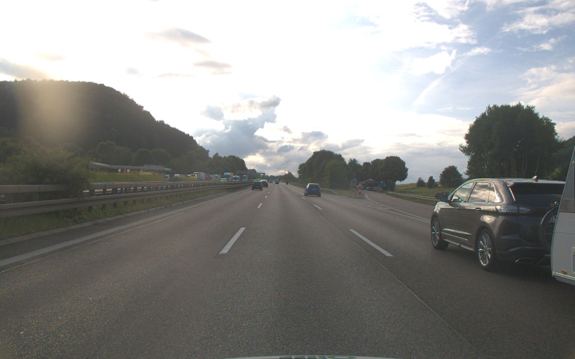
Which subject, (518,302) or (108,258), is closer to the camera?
(518,302)

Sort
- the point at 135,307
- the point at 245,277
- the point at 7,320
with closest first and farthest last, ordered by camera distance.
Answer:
the point at 7,320 < the point at 135,307 < the point at 245,277

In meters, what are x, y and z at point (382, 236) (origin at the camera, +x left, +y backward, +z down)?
(-2.63, -14.05, 1.66)

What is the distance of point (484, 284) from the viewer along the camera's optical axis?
7.55m

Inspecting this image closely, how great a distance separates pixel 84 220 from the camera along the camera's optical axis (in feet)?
50.4

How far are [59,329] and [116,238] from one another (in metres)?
7.81

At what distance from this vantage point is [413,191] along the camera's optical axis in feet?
211

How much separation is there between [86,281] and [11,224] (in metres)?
5.92

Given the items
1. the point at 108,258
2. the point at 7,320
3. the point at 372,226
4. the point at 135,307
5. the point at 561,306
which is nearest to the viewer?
the point at 7,320

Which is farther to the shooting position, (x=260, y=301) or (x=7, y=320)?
(x=260, y=301)

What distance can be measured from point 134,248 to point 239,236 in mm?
3267

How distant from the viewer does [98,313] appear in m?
5.52

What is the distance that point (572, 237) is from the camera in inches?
269

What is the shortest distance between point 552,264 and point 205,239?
834 cm

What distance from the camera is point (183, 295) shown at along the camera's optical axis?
21.4 ft

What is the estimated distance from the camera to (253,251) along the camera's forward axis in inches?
419

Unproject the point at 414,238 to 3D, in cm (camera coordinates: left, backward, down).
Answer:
(-347, -1367, 167)

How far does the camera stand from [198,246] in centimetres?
1137

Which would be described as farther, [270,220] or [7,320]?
[270,220]

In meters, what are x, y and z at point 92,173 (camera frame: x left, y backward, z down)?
(6.45, -15.65, -0.08)

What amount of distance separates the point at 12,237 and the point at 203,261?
209 inches

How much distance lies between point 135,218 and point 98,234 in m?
5.70

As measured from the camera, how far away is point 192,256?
32.4 ft
